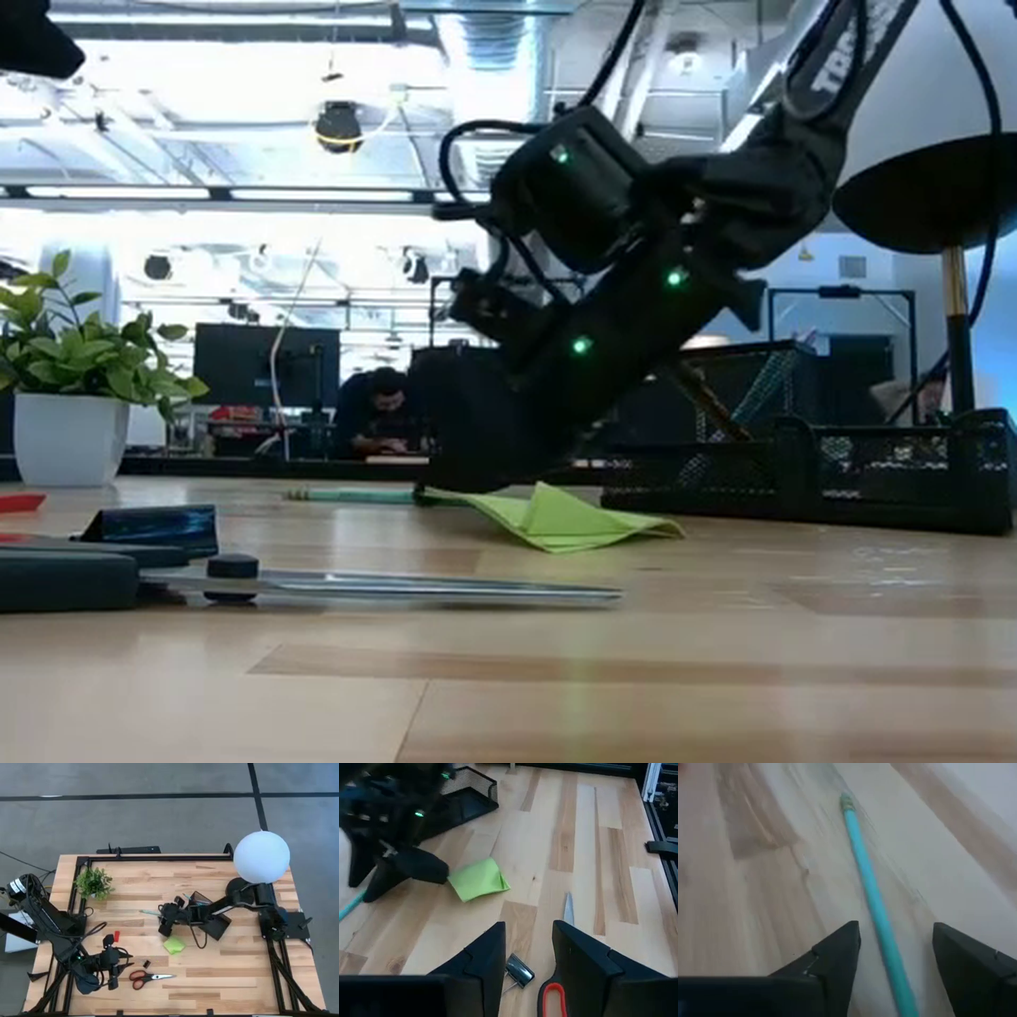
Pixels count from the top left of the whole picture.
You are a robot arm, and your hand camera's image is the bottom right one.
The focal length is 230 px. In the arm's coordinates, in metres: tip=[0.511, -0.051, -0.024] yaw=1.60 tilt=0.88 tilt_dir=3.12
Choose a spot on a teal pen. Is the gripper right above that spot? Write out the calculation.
Teal pen: at (873, 897)
Where the gripper would land: (896, 930)
Offset right in the picture: about -0.012 m
Offset up in the picture: about 0.014 m
Picture right, in the arm's axes = (cos(yaw), sin(yaw)) = (cos(1.60), sin(1.60)) = (-0.029, 1.000)
Picture up, in the arm's axes = (-sin(yaw), cos(yaw)) = (-1.000, -0.029)
Move = offset right * picture right + offset up * picture up = -0.012 * (-0.029, 1.000) + 0.014 * (-1.000, -0.029) = (-0.014, -0.012) m
Target = tip + move = (0.511, -0.051) + (-0.014, -0.012) = (0.497, -0.063) m
Length of the move = sqrt((-0.014)^2 + (-0.012)^2) = 0.018 m
Lined up (within 0.02 m)? 0.018 < 0.02, so yes
